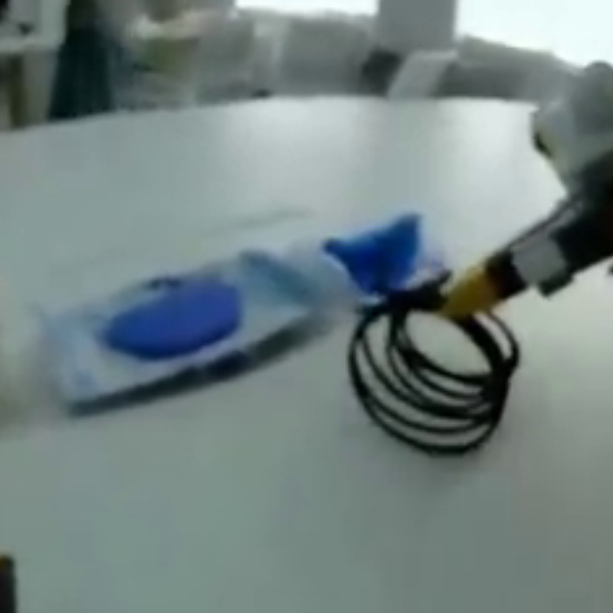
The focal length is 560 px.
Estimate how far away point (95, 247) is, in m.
0.516
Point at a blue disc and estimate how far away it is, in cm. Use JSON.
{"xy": [182, 315], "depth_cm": 40.5}
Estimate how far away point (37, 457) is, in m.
0.290
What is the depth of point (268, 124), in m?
0.995
